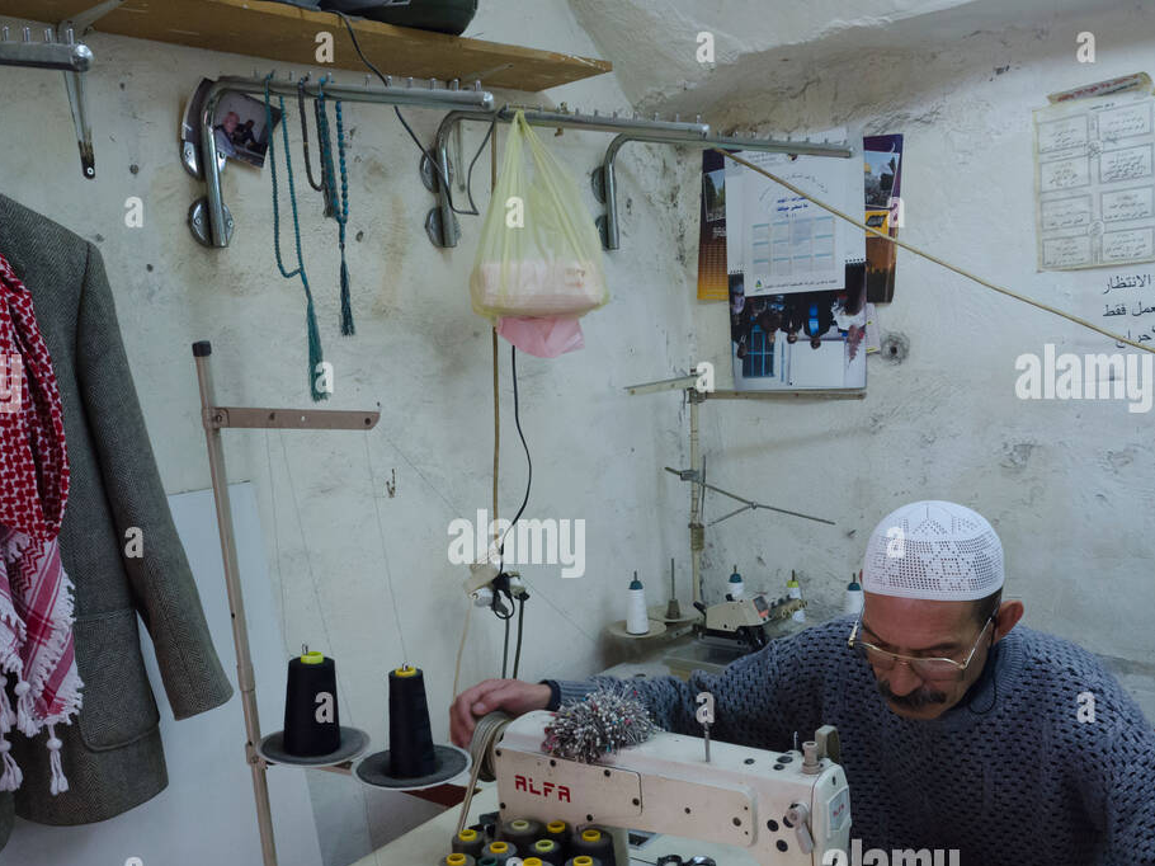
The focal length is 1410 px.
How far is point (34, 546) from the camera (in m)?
1.683
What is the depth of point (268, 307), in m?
2.092
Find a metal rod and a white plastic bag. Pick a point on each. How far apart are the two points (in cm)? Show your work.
Metal rod: at (243, 639), depth ≈ 160.7 cm
White plastic bag: at (537, 240), depth ≈ 216.0 cm
Gap in the image plane ≈ 68.9 cm
Depth gap = 216.0 - 160.7 = 55.3 cm
Total distance = √(gap in the image plane² + depth gap²) = √(68.9² + 55.3²) = 88.3 cm
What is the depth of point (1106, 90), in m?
2.300
